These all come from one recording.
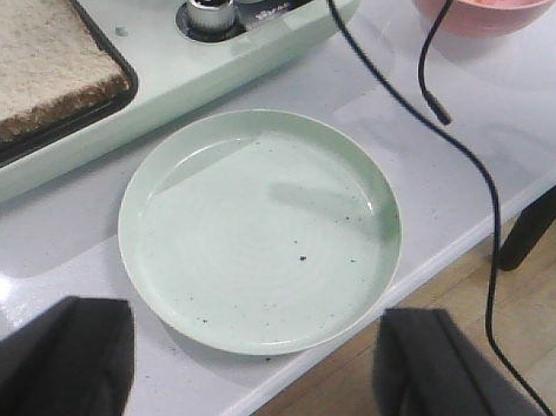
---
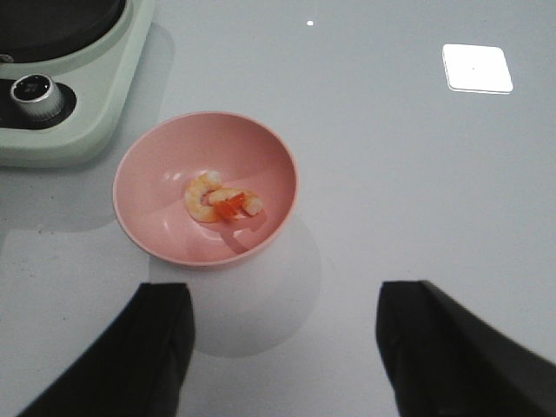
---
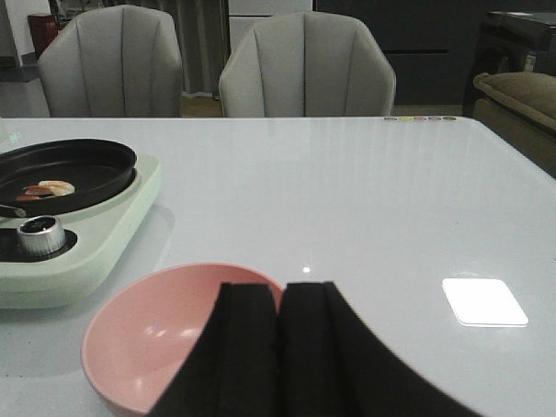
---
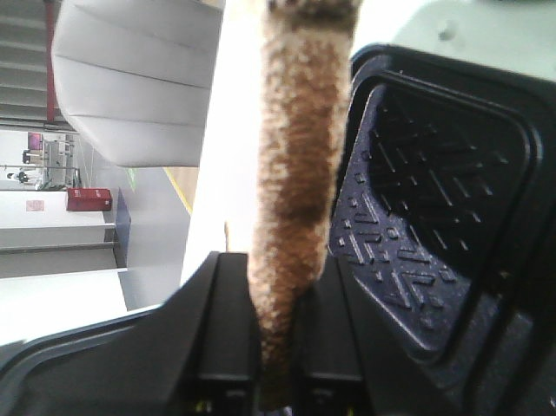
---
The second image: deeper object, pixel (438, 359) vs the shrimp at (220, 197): the shrimp at (220, 197)
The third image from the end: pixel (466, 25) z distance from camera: 0.505 metres
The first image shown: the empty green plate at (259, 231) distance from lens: 0.392 metres
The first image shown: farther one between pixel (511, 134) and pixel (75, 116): pixel (511, 134)
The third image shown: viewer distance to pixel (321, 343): 0.090 metres
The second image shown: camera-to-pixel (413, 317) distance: 0.094 metres
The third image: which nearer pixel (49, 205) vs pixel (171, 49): pixel (49, 205)
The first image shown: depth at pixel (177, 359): 0.348 metres
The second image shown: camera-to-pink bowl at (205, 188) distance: 0.355 metres
